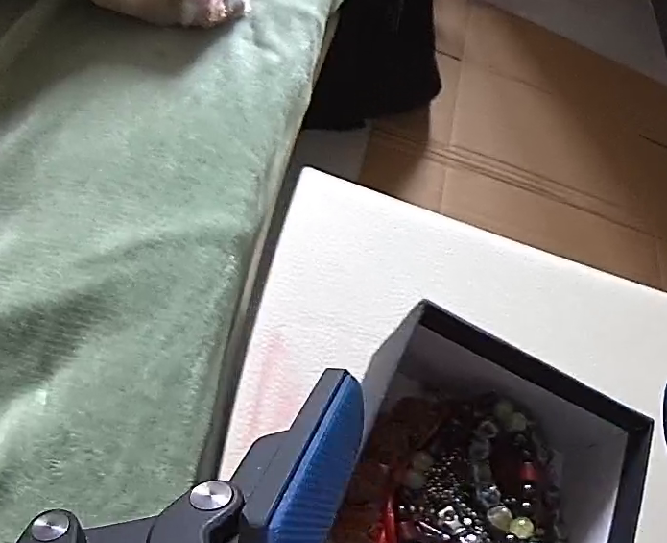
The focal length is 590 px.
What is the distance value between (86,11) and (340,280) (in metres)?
0.20

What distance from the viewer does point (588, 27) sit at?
1.21m

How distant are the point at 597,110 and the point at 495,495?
1.07 m

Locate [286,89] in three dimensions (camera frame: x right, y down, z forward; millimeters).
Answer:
(-30, -100, 323)

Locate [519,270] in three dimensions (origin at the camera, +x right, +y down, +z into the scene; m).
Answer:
(0.092, 0.000, 0.284)

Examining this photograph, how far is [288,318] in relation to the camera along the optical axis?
0.24 metres

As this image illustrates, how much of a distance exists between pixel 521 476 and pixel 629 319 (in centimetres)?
13.7

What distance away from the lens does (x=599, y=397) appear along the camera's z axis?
19.5 cm

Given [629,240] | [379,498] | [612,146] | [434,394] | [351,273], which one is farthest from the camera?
[612,146]

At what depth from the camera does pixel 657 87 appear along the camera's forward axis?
118.0 cm

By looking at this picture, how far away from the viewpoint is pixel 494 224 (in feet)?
2.84

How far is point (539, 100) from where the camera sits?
1034mm

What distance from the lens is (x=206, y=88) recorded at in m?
0.30

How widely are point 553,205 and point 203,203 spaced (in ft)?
2.55

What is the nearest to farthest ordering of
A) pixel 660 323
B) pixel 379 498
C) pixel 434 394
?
pixel 379 498 → pixel 434 394 → pixel 660 323

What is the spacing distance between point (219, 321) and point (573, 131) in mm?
955

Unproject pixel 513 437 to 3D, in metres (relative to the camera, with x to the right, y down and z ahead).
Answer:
(0.065, 0.063, 0.209)

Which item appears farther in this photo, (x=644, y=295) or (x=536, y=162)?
(x=536, y=162)

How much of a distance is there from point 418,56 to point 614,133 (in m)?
0.52

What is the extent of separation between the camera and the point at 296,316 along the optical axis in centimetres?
24.5

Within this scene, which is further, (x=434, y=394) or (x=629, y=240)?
(x=629, y=240)

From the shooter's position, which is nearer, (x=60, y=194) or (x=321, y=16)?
(x=60, y=194)

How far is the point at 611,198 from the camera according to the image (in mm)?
958
